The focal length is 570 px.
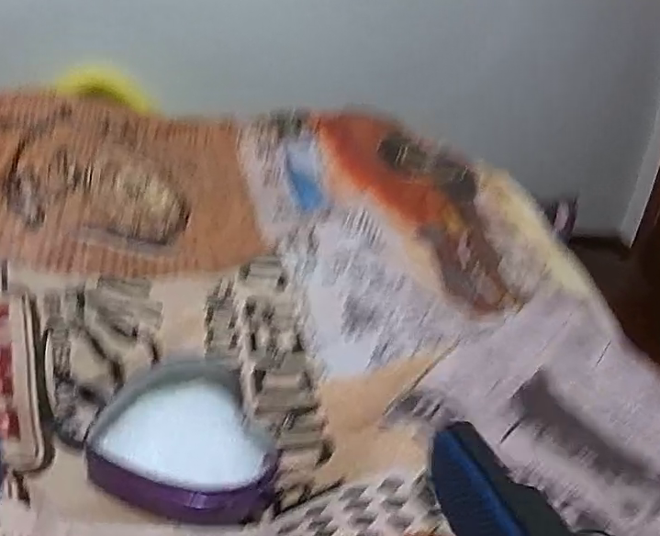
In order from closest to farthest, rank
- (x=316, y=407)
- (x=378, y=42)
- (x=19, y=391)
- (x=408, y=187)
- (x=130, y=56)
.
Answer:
(x=19, y=391), (x=316, y=407), (x=408, y=187), (x=130, y=56), (x=378, y=42)

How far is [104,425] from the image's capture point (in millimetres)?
277

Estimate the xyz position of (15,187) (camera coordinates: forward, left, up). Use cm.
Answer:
(52.2, 32.7, 8.7)

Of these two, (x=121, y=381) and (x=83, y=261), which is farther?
(x=83, y=261)

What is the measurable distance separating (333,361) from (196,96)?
1.218 m

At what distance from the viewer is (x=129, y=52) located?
1308mm

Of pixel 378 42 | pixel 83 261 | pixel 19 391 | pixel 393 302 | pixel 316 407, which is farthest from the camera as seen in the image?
pixel 378 42

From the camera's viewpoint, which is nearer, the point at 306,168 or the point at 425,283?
the point at 425,283

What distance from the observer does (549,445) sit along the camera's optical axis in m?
0.325

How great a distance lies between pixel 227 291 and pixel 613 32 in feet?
6.333

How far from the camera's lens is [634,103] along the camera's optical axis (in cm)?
191.9

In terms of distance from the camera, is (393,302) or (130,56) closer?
(393,302)

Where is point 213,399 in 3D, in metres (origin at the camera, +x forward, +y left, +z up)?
(0.317, 0.066, -0.077)

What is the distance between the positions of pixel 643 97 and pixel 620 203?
45.9cm

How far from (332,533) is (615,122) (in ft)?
7.035

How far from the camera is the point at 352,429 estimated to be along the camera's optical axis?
0.328 m

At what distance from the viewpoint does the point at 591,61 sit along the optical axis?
69.53 inches

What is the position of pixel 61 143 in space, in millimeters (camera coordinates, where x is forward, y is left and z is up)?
(576, 300, 144)

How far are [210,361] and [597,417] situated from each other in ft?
0.927

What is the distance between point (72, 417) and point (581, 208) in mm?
2177

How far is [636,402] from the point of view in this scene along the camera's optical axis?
0.401 m

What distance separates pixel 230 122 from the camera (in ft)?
2.965

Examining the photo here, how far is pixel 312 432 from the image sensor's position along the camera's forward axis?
13.11 inches
